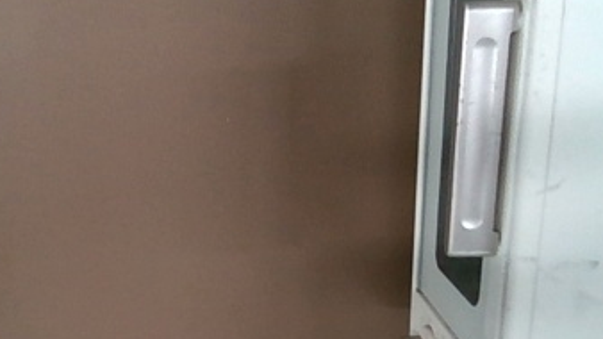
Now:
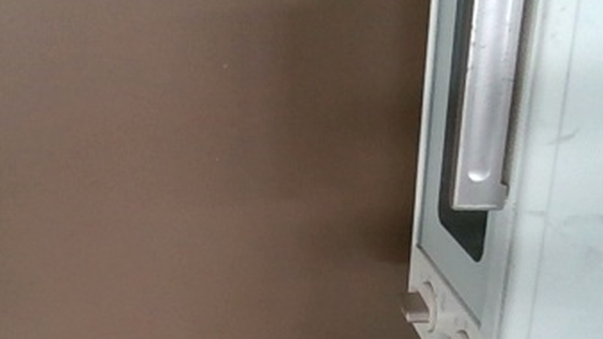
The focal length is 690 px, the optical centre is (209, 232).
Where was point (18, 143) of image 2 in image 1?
[30, 195]
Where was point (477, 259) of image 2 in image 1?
[474, 303]
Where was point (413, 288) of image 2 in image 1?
[414, 331]
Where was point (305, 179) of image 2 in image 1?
[307, 226]
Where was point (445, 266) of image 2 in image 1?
[444, 310]
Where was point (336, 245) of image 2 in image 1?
[338, 290]
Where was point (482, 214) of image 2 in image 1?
[477, 260]
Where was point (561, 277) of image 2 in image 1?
[554, 320]
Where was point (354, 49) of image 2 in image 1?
[351, 101]
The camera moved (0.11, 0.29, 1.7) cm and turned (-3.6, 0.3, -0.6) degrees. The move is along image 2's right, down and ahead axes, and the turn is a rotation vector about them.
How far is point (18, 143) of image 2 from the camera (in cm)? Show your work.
In image 1: (30, 195)
Lens distortion: small
With the camera's turn undone = (30, 195) rotated by (3.6, -0.3, 0.6) degrees = (26, 149)
Parallax in x = 26 - 18 = 8 px, too small to triangulate
Depth ≈ 53.3 cm
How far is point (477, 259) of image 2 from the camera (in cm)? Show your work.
In image 1: (474, 303)
Lens distortion: small
With the camera's turn undone = (474, 303) rotated by (3.6, -0.3, 0.6) degrees = (468, 262)
Parallax in x = 468 - 477 = -9 px, too small to triangulate
Depth ≈ 41.1 cm
